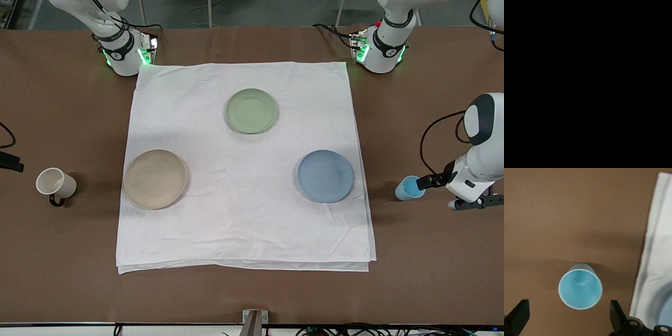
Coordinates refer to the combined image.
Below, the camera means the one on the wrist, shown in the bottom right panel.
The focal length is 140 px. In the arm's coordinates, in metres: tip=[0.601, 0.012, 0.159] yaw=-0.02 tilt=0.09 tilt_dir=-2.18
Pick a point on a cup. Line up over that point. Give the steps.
Cup: pixel (580, 289)
Going straight down, the gripper lands at: (577, 271)
Gap right in the picture ≈ 0.007 m
Gap up in the picture ≈ -0.039 m
Picture right, in the arm's axes = (cos(yaw), sin(yaw)) = (cos(-0.02), sin(-0.02)) = (1.000, -0.020)
Picture up, in the arm's axes = (-sin(yaw), cos(yaw)) = (0.020, 1.000)
Move = gap right × picture right + gap up × picture up = 0.007 × (1.000, -0.020) + (-0.039) × (0.020, 1.000) = (0.006, -0.039) m
Target = tip + move = (0.601, 0.012) + (0.006, -0.039) = (0.607, -0.027) m
Distance to move = √(0.006² + (-0.039)²) = 0.039 m
Lined up to begin with (within 0.02 m)? 0.039 ≥ 0.02, so no
